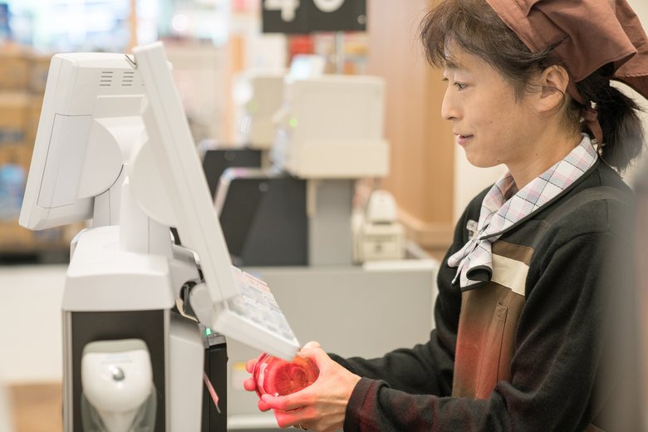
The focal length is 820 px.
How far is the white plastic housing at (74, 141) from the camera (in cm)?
144.0
